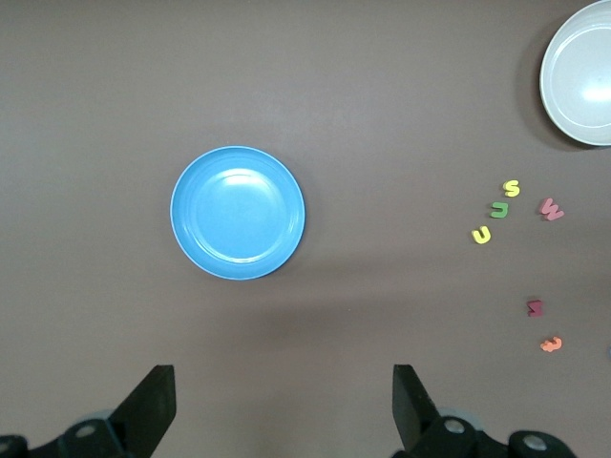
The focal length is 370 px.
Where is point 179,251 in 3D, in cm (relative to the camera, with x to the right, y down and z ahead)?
(-20.2, 2.8, 57.5)

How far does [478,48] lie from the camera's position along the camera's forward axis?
536 mm

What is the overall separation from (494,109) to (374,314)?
0.361 m

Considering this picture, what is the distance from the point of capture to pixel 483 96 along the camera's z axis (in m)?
0.546

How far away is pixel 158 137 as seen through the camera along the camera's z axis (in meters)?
0.552

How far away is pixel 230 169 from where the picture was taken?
552 millimetres

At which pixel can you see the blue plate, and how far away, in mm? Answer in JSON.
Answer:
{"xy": [237, 212], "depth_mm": 561}

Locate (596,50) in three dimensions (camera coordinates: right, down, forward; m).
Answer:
(0.416, -0.265, 0.531)

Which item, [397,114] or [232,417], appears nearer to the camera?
[397,114]

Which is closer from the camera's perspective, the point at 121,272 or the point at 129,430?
the point at 129,430

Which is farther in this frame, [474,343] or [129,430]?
[474,343]

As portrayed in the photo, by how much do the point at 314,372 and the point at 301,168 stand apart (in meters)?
0.329

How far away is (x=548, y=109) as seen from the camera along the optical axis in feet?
1.735

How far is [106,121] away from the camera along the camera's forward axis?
0.549 meters

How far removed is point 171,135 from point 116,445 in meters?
0.520

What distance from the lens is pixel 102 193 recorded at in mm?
563

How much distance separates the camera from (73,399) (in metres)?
0.608

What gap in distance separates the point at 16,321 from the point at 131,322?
18.5 centimetres
